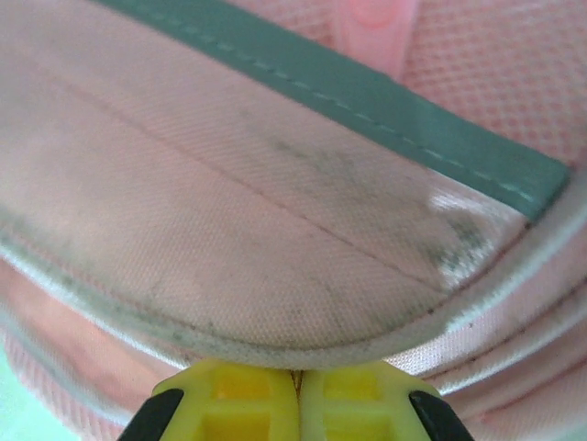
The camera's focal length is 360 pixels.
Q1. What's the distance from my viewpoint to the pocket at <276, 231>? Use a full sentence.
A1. In this image, the depth of the pocket at <276, 231> is roughly 8.1 cm.

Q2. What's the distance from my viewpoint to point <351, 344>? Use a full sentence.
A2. In this image, the depth of point <351, 344> is roughly 6.9 cm.

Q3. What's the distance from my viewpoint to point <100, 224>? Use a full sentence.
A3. In this image, the depth of point <100, 224> is roughly 8.3 cm.

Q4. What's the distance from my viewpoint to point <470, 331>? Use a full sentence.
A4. In this image, the depth of point <470, 331> is roughly 8.5 cm.

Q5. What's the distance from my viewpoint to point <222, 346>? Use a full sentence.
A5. In this image, the depth of point <222, 346> is roughly 7.1 cm.

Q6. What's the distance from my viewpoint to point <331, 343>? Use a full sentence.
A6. In this image, the depth of point <331, 343> is roughly 7.0 cm.

